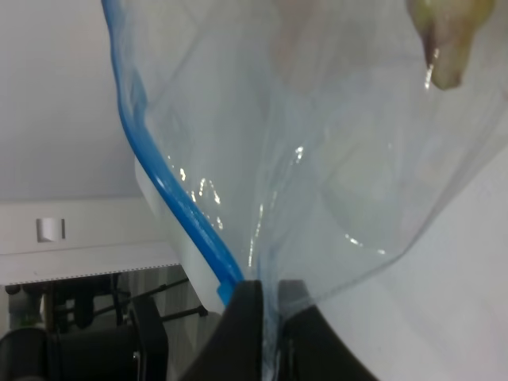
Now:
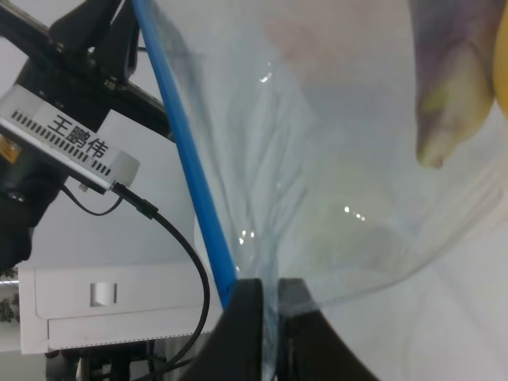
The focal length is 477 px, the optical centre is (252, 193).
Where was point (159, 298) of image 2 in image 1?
[111, 234]
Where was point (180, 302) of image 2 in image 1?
[133, 237]
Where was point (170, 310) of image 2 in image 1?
[123, 245]
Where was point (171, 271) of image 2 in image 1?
[122, 206]
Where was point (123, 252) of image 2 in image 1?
[69, 187]
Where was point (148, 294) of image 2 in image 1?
[99, 229]
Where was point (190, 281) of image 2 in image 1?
[142, 216]
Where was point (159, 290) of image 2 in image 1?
[110, 226]
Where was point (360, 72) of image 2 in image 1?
out of view
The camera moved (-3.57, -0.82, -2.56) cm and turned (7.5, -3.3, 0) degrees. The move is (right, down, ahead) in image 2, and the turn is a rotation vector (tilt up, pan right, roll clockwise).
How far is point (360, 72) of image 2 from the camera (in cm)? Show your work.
Same point in image 1: out of view, so can't triangulate
Depth by eye ≈ 36.1 cm
